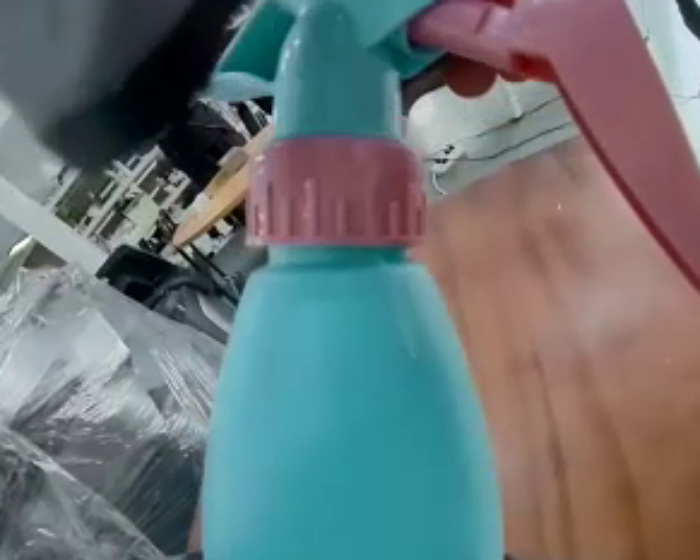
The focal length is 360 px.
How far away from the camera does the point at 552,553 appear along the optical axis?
6.19 inches

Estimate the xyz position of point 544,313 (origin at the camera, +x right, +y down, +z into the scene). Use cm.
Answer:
(16.0, 2.2, 27.9)

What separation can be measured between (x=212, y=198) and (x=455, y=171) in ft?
4.044

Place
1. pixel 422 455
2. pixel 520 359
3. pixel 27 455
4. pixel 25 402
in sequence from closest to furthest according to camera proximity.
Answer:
1. pixel 422 455
2. pixel 520 359
3. pixel 27 455
4. pixel 25 402

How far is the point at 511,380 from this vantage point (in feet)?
0.840

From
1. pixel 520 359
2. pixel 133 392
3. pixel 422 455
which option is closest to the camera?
pixel 422 455

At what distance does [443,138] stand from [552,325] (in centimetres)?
231.9

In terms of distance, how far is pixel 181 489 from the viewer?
48.5cm

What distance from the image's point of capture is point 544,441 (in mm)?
210

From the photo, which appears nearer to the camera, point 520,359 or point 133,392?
point 520,359

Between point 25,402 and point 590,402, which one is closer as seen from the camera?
point 590,402

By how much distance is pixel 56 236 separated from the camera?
9.049ft

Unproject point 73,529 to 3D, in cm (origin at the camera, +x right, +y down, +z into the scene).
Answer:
(-36.0, 29.4, 31.9)

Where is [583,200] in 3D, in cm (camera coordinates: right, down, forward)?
(23.1, -8.9, 33.9)

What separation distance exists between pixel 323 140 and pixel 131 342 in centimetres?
64.6

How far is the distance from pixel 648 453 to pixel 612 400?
43 mm

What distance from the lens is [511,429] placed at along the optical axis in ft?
0.754

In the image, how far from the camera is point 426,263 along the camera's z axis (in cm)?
41.0

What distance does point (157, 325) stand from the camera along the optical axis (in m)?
0.753

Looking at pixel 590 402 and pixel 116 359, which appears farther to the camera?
pixel 116 359

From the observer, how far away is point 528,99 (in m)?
2.048

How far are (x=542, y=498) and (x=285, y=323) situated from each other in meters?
0.225

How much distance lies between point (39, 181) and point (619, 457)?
4429 mm
